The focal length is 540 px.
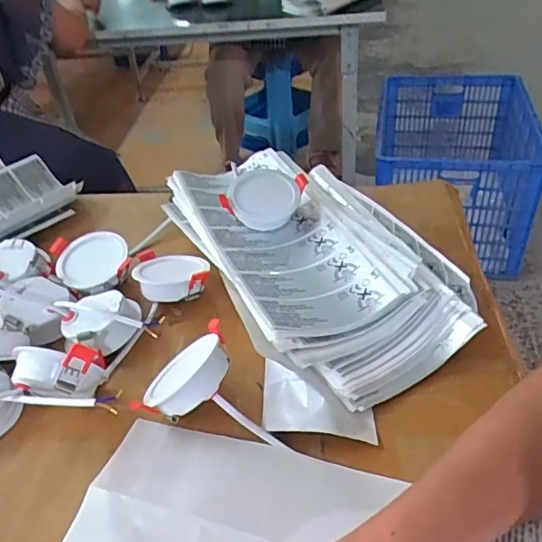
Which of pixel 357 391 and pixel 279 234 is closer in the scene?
pixel 357 391

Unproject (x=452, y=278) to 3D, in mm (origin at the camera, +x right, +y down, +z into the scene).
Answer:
(155, 7, 462)

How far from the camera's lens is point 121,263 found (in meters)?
0.540

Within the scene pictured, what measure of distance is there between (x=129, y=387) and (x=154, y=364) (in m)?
0.032

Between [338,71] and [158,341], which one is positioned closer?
[158,341]

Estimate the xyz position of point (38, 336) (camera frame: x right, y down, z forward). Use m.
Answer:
(-0.207, 0.059, 0.481)

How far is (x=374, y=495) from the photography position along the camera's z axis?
0.352 m

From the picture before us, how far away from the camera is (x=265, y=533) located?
335 mm

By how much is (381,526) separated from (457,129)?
2.293m

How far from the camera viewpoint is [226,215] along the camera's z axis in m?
0.560

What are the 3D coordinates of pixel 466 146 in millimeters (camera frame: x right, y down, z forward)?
(820, -521, 2259)

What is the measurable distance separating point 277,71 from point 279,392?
2075 mm

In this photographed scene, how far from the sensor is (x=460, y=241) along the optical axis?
0.553 meters

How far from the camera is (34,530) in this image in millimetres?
356

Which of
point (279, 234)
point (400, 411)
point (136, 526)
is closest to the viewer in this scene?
point (136, 526)

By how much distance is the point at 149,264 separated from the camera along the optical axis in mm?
534

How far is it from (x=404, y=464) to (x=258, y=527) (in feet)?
0.358

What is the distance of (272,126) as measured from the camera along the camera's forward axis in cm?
239.8

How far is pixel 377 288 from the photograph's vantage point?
0.454 meters

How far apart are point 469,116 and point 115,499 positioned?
2.235 meters

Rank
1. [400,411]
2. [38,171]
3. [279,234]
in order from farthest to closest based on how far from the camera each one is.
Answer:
1. [38,171]
2. [279,234]
3. [400,411]

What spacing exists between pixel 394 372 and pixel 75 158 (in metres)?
1.149
